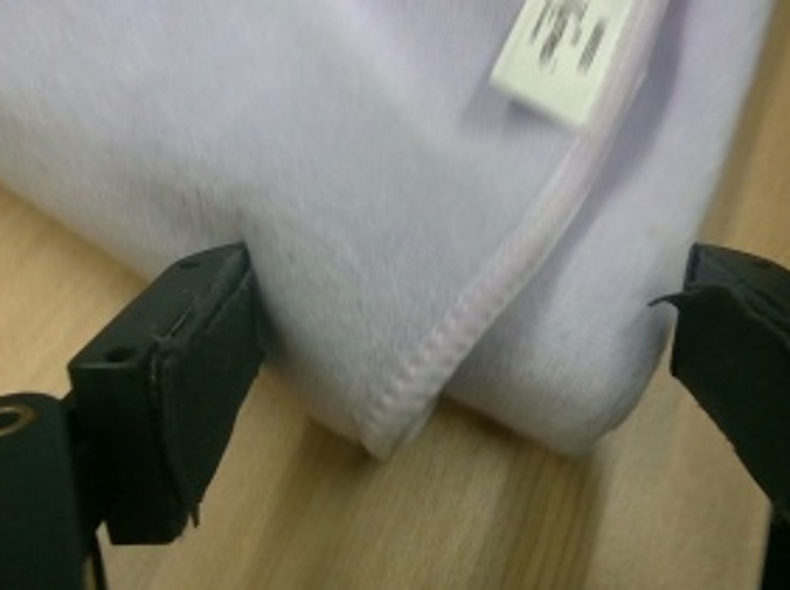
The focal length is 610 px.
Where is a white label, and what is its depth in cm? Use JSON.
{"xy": [566, 35], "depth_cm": 9.5}
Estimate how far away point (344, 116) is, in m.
0.096
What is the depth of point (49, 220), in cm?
13.7
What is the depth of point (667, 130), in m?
0.111
